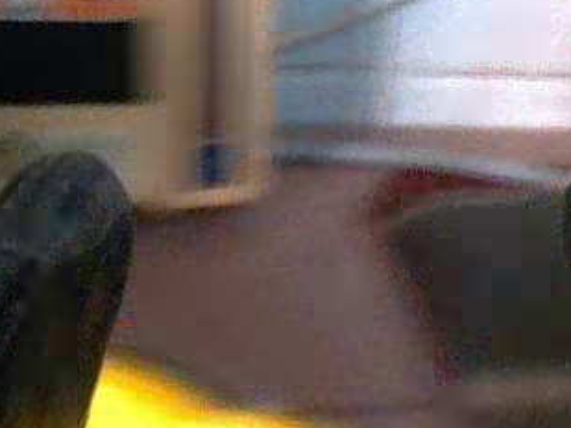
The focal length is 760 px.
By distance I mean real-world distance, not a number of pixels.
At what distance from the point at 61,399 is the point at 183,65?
0.696ft

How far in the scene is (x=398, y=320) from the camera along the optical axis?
0.281 metres

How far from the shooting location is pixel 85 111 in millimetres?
276

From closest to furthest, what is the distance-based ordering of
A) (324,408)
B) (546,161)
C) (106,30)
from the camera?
(324,408)
(106,30)
(546,161)

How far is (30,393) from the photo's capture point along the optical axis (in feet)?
0.231

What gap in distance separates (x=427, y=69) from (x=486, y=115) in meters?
0.053

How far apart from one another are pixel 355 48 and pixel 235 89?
181 mm

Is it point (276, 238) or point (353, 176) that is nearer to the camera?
point (276, 238)

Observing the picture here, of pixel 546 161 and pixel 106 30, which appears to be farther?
pixel 546 161

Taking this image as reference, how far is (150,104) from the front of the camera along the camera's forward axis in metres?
0.280

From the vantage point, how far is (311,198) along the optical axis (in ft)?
1.212

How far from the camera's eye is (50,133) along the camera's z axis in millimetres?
277

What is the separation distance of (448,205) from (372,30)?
120 millimetres

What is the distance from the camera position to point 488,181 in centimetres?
41.1

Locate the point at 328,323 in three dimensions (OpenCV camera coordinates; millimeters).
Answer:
(16, 40, 276)

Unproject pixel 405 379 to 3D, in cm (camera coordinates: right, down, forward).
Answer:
(4.0, 5.4, 25.0)

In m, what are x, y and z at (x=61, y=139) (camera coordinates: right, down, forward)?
(-0.082, -0.028, 0.279)

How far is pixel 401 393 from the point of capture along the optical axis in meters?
0.243

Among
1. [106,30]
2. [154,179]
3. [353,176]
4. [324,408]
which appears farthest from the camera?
[353,176]

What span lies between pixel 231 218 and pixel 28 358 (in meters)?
0.274

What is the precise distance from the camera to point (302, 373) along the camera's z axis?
0.248 meters

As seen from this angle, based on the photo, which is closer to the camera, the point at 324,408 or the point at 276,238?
the point at 324,408

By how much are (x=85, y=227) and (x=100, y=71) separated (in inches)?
7.88
